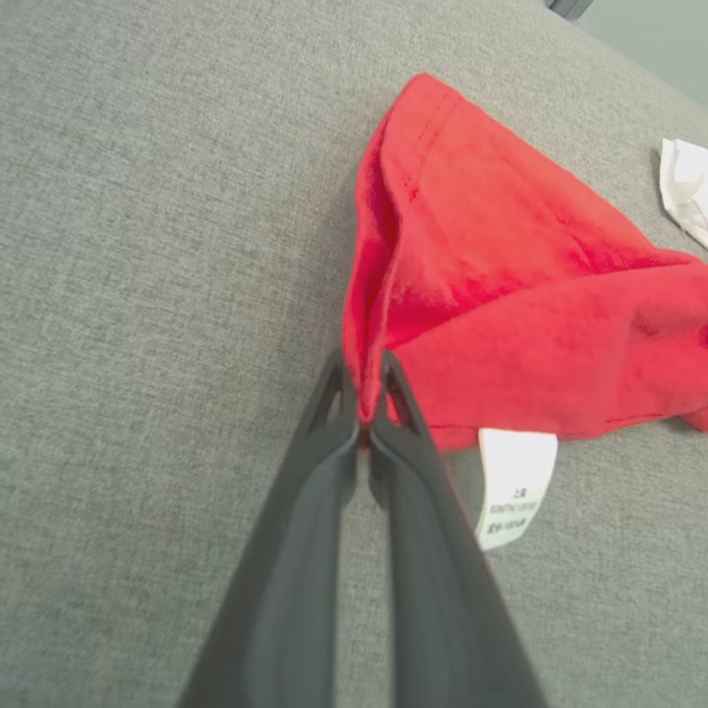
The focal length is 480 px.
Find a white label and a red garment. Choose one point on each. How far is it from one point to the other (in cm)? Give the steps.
White label: pixel (516, 453), depth ≈ 12.9 cm
Red garment: pixel (564, 330), depth ≈ 13.7 cm
Difference across the image ≈ 3.7 cm
Depth difference = 13.7 - 12.9 = 0.8 cm
Total distance = √(difference across the image² + depth difference²) = √(3.7² + 0.8²) = 3.8 cm
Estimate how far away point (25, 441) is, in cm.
11.0
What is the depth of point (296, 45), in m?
0.188
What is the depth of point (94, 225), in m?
0.132
